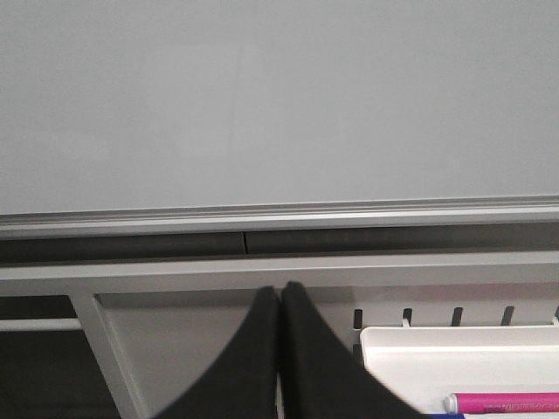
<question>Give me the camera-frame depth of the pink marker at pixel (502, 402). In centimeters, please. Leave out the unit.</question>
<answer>32.1</answer>
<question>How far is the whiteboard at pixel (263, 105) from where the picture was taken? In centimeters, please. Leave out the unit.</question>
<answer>26.4</answer>
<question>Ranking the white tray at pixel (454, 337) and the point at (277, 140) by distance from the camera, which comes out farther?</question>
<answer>white tray at pixel (454, 337)</answer>
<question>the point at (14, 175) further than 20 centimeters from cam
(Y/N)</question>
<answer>Y</answer>
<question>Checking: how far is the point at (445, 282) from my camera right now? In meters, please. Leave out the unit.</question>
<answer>0.329</answer>
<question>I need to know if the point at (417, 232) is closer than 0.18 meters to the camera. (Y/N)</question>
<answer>N</answer>
